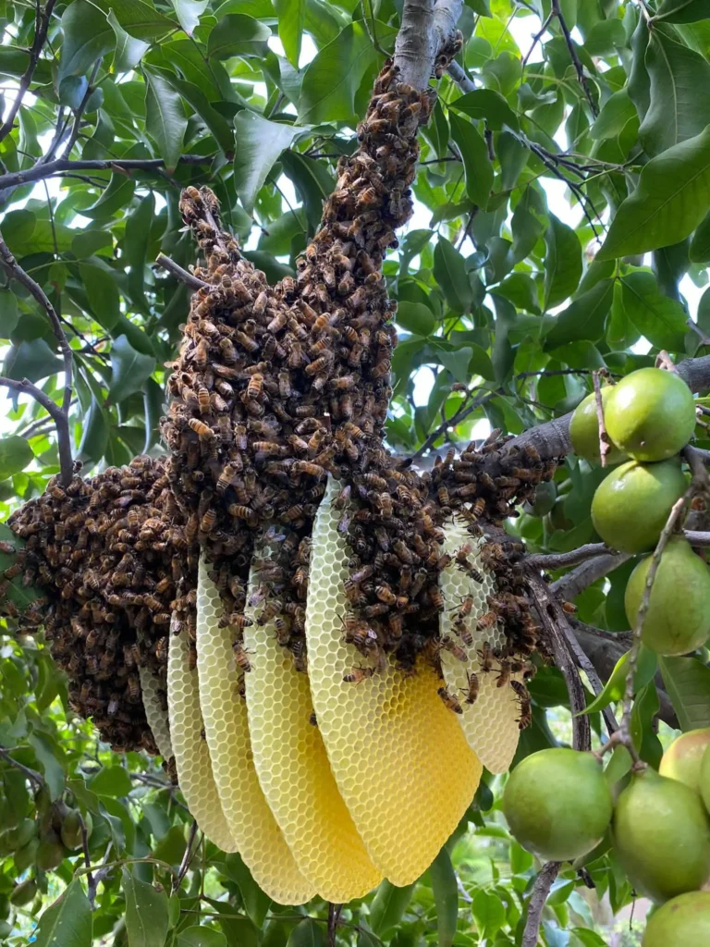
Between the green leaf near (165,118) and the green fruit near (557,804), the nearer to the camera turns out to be the green fruit.
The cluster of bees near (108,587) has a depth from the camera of 72 cm.
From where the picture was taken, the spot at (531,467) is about 75 cm away.
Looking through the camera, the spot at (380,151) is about 72 cm away.
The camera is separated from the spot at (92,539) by 76 cm.
